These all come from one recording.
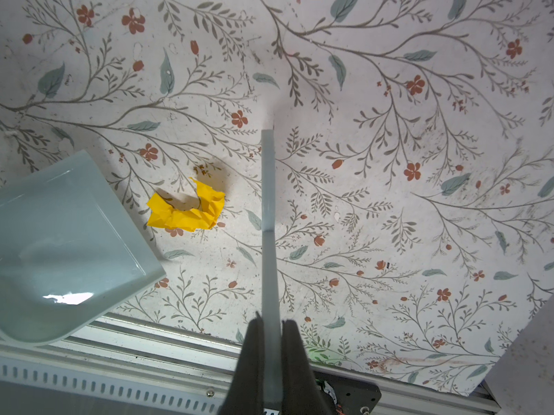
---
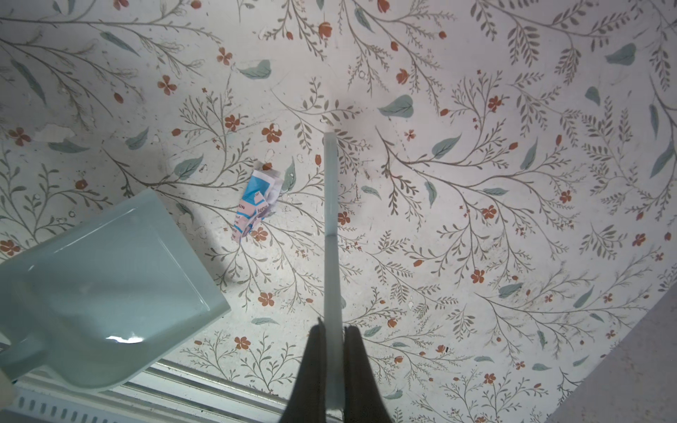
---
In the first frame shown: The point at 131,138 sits 208 mm from the camera.
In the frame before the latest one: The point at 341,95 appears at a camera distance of 209 mm.
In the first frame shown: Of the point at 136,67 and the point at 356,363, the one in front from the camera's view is the point at 136,67.
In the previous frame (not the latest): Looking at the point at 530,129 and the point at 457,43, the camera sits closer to the point at 457,43.
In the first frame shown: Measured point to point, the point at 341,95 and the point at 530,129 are 197 mm apart.
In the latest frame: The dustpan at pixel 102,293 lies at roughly 207 mm from the camera.
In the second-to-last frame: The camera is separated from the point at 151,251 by 243 mm.
